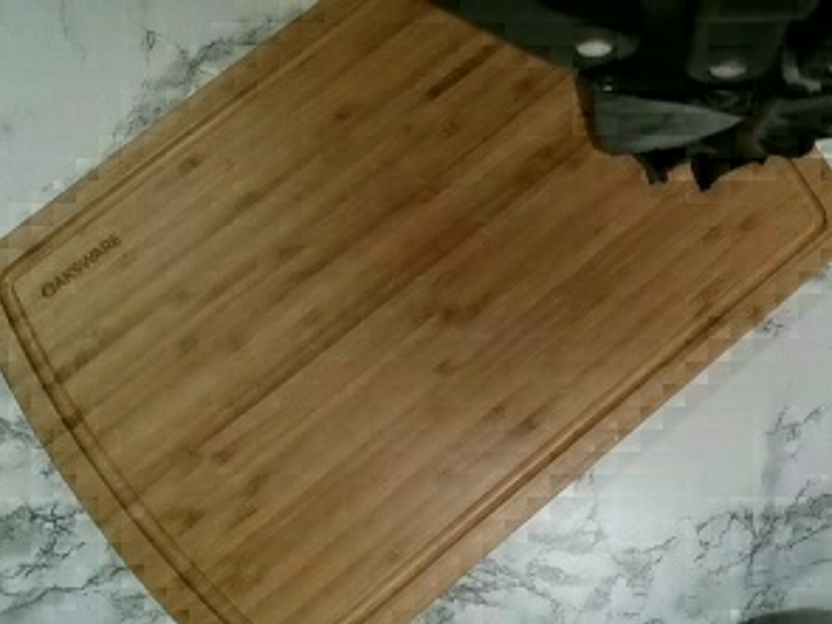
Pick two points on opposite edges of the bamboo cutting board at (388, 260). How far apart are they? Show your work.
Physical span ≈ 29.1 cm
Edge pixels: (227, 72), (573, 477)
Span in the image = √((573 - 227)² + (477 - 72)²) = 533 px
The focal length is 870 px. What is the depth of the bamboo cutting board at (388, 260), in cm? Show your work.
Depth = focal length × physical span / span in the image = 870 × 29.1 / 533 = 47.5 cm
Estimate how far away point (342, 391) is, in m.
0.453
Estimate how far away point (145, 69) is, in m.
0.484
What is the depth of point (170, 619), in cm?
43.6
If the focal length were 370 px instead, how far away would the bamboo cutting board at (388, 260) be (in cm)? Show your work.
Depth = focal length × physical span / span in the image = 370 × 29.1 / 533 = 20.2 cm
